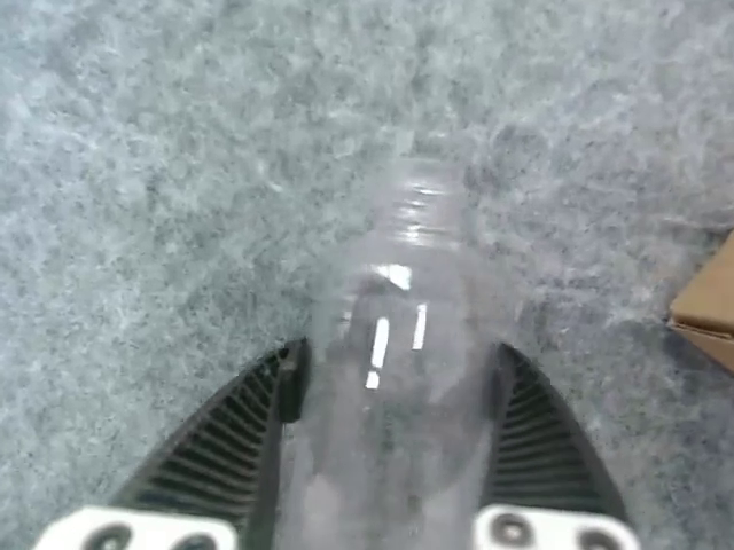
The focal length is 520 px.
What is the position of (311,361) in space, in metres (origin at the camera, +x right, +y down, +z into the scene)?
(-0.017, 0.022, 0.135)

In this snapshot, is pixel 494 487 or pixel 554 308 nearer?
pixel 494 487

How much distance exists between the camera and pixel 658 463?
14.4 cm

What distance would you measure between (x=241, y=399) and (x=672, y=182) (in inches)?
5.09

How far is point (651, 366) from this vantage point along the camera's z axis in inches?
5.70

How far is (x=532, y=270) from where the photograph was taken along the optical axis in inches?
5.86

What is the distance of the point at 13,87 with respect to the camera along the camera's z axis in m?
0.156

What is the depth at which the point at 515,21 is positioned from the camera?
0.495 ft

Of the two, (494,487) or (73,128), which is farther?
(73,128)

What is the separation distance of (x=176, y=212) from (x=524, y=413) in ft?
0.369

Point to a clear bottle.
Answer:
(419, 288)

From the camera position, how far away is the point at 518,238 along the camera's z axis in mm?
150

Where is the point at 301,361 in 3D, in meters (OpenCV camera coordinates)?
(-0.019, 0.021, 0.128)

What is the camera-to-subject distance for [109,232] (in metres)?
0.156

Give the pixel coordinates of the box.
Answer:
(711, 303)

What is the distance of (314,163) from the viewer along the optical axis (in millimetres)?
153

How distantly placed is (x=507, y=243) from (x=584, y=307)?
0.028 m

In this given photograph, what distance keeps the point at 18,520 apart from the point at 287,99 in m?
0.150
